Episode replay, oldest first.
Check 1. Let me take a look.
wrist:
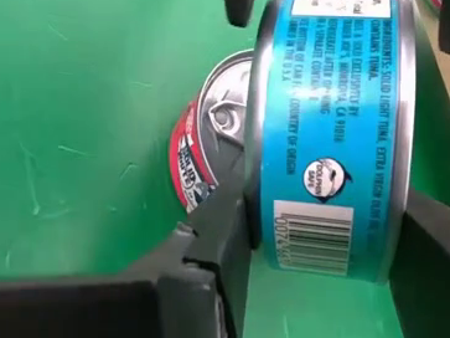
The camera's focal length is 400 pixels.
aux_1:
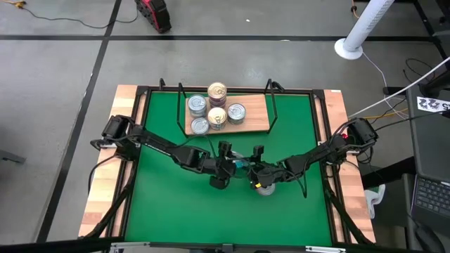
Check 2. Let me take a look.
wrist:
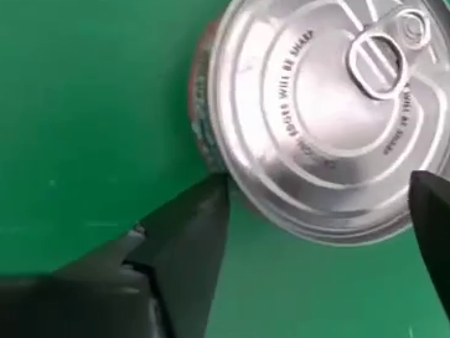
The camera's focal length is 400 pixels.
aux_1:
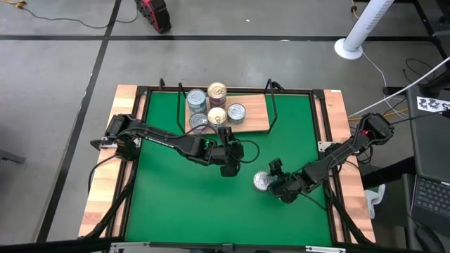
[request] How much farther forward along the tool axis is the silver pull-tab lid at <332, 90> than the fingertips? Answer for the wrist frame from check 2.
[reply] 1.0 centimeters
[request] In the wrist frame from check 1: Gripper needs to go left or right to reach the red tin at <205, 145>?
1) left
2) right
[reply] 1) left
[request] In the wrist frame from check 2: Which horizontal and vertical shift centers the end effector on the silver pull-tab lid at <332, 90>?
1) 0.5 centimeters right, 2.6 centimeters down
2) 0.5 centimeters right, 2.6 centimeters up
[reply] 2) 0.5 centimeters right, 2.6 centimeters up
